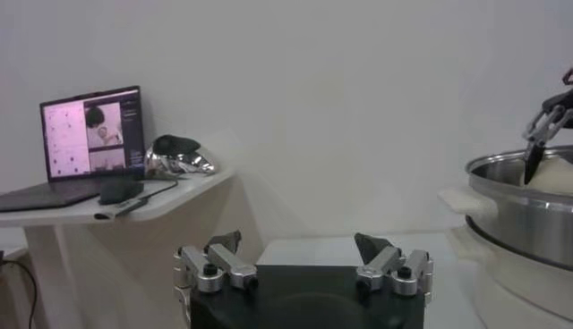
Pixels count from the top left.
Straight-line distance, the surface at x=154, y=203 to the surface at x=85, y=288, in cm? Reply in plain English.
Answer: Measured point to point, the surface at x=154, y=203 and the surface at x=85, y=288 are 73.6 cm apart.
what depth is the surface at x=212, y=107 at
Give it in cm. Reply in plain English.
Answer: Looking through the camera, the surface at x=212, y=107 is about 79.4 cm away.
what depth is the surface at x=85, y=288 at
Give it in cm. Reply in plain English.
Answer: The distance between the lens and the surface at x=85, y=288 is 98.0 cm.
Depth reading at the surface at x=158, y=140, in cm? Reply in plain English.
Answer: From where the picture was taken, the surface at x=158, y=140 is about 75.5 cm away.
